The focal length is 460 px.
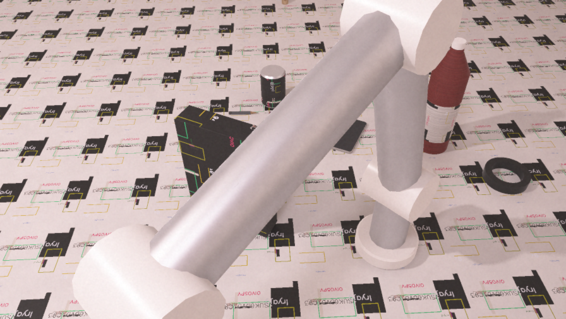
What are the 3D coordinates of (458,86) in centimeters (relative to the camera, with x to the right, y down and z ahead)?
(41.6, -17.2, 107.6)

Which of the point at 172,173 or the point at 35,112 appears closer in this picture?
the point at 172,173

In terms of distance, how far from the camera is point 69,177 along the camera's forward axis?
1.167 meters

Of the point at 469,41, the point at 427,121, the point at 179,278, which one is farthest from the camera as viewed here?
the point at 469,41

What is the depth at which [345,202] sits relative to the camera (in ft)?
3.602

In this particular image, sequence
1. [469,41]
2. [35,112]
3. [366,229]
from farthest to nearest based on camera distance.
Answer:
[469,41] → [35,112] → [366,229]

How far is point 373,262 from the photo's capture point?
955 mm

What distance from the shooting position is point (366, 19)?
532 mm

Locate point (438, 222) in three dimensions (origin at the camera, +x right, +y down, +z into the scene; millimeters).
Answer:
(358, 145, 1050)

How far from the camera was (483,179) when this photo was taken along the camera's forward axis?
115.1 centimetres

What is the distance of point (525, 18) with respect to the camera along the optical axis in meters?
1.802

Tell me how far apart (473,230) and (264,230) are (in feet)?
1.556

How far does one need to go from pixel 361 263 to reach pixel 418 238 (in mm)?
136

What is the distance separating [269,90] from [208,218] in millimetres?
933

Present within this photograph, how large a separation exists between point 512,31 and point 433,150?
0.835 m

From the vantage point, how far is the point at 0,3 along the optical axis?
1.942m

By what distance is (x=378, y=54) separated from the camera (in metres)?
0.508

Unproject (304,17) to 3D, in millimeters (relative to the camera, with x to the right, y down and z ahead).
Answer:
(87, -568, 1824)

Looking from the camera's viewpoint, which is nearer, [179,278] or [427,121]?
[179,278]

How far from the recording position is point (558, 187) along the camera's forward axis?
113.0 centimetres

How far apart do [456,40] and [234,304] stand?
759mm

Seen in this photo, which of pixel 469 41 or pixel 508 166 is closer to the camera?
pixel 508 166

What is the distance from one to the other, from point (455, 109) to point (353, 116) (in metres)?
0.718
